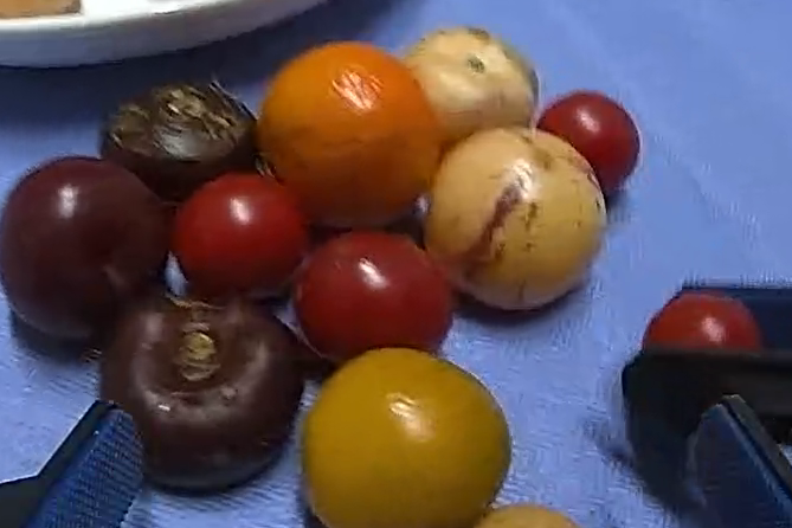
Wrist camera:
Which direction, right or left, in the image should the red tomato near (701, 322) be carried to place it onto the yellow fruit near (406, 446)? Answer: left
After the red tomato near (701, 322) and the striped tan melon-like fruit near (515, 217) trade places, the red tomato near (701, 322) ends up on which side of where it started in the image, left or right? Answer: left
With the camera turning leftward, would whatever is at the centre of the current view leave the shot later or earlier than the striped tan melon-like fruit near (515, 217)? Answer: later
